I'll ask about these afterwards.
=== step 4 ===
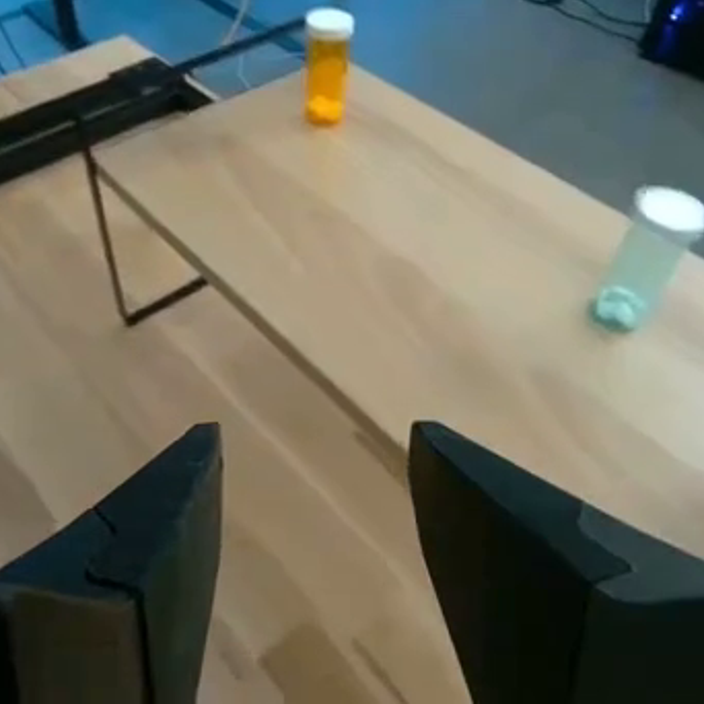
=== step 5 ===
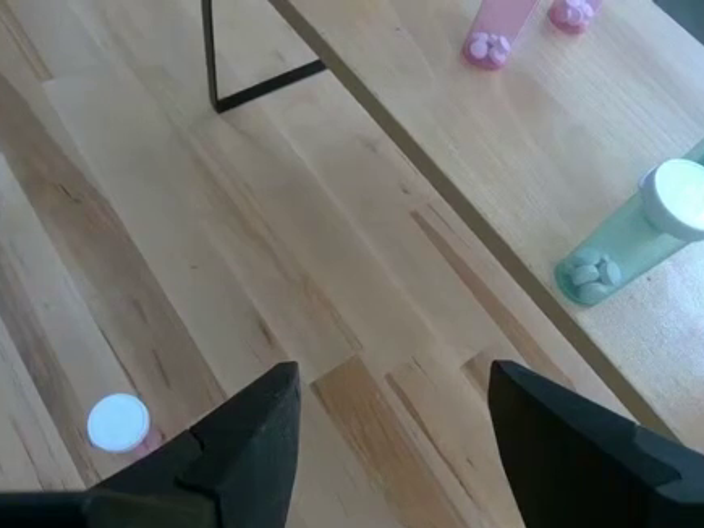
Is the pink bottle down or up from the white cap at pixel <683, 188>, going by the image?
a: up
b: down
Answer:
a
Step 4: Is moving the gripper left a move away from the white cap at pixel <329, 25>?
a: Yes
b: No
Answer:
a
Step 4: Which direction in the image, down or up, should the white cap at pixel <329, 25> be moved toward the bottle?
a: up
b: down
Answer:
b
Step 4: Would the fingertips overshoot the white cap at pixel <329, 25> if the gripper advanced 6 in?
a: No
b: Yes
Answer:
a
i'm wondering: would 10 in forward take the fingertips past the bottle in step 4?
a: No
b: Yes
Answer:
b
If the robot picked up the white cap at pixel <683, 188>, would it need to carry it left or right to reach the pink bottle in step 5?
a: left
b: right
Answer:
a
